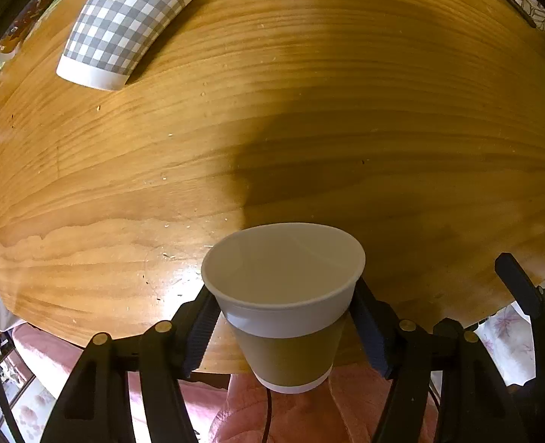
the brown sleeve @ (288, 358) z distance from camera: 8.8 cm
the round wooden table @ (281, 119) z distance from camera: 11.5 cm
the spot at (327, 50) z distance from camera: 10.3 cm
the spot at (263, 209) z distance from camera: 12.8 cm
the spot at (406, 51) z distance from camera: 9.9 cm
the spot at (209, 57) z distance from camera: 10.7 cm
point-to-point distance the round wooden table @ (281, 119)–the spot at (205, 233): 7.7 cm
